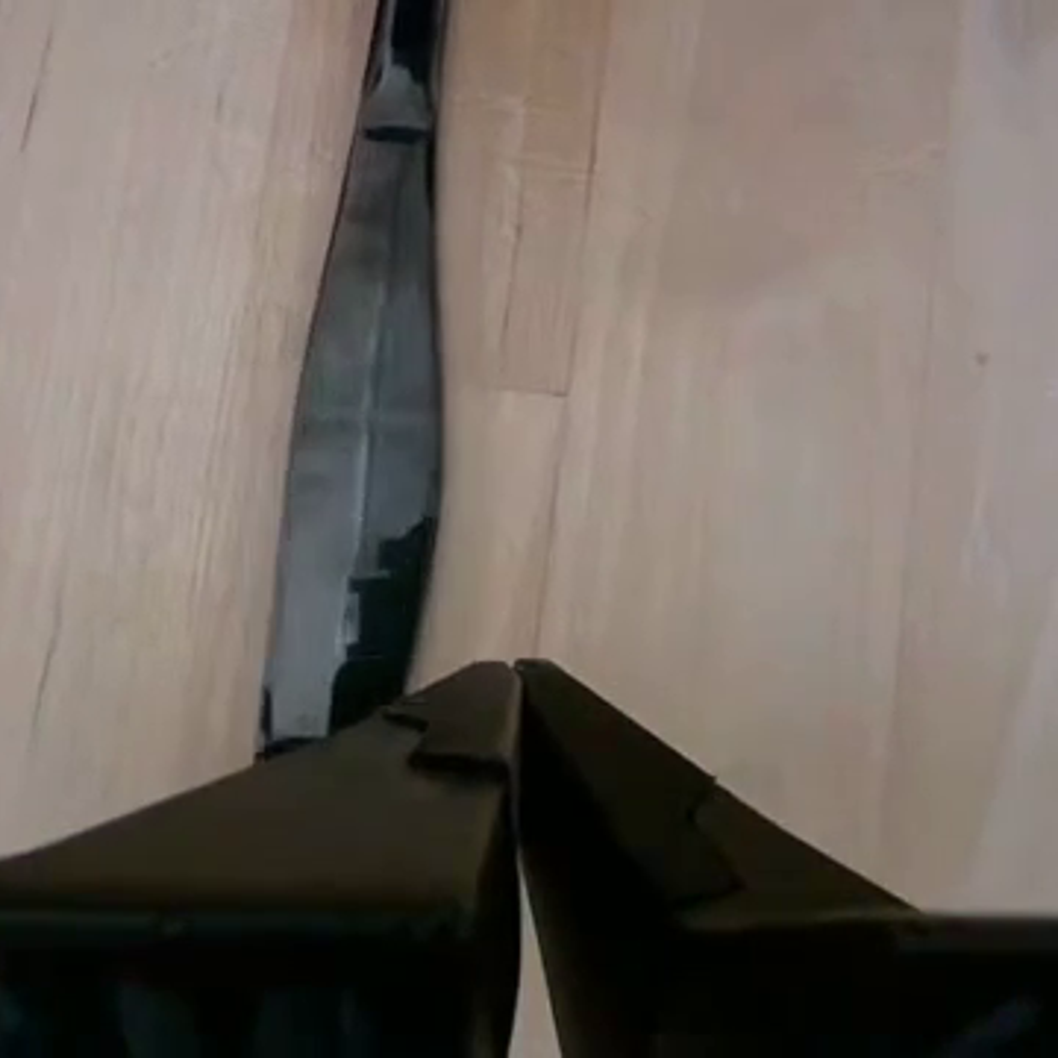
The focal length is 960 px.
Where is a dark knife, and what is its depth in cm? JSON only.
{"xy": [365, 436], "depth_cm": 13.0}
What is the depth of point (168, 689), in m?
0.13
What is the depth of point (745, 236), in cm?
13.4
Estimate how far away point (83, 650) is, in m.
0.13
